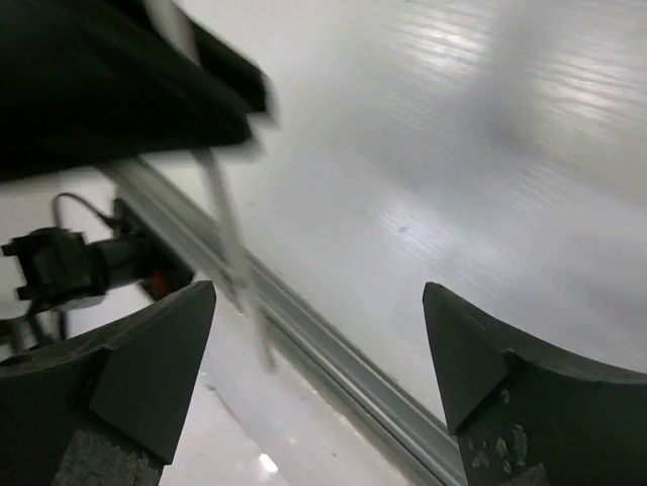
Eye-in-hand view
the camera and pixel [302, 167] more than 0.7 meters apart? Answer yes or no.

no

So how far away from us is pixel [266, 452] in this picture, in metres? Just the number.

0.42

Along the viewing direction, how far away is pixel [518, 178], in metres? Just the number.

0.21

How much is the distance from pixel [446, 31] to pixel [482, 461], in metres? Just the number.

0.22

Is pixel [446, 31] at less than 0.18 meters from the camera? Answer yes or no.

no

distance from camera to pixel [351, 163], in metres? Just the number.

0.28

